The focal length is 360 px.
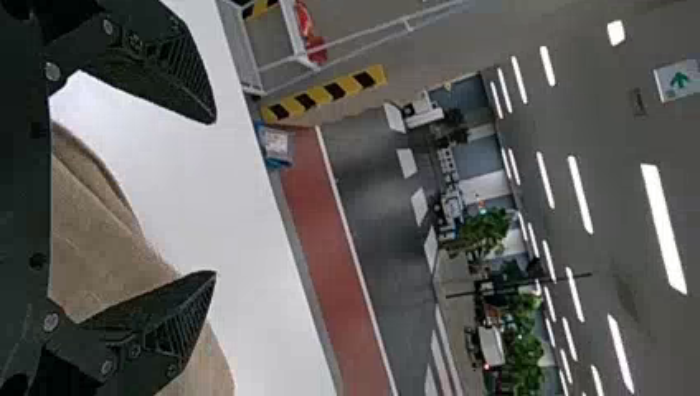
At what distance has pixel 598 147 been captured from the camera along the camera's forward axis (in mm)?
4465

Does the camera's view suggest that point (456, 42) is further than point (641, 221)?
No

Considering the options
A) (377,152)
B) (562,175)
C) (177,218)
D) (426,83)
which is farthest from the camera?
(562,175)

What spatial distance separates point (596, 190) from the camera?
16.291 feet

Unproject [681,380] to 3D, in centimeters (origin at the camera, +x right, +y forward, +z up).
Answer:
(361.9, 389.3, -201.4)

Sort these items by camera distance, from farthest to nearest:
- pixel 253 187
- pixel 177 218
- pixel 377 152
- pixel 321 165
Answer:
pixel 377 152 → pixel 321 165 → pixel 253 187 → pixel 177 218

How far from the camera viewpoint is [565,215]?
7.043 meters

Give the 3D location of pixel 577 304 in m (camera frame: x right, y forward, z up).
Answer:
(5.103, 7.973, -2.432)

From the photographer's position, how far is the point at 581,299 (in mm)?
7498

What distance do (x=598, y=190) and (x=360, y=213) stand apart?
3498 millimetres

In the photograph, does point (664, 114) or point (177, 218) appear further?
point (664, 114)

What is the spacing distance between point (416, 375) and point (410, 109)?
657.8cm

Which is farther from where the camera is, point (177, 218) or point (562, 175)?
point (562, 175)

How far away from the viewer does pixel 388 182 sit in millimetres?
5330

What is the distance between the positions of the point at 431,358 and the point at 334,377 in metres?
3.067

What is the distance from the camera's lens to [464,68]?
2352 millimetres

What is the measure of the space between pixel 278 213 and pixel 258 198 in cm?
4.7

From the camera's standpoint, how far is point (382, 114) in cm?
627.6

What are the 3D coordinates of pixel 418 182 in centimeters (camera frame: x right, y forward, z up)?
(156.6, 821.1, 32.6)

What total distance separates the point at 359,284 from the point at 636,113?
9.894 feet

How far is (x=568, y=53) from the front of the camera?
4.634 m

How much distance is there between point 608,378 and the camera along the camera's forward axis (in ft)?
22.743

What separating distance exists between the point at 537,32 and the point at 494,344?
24.138ft
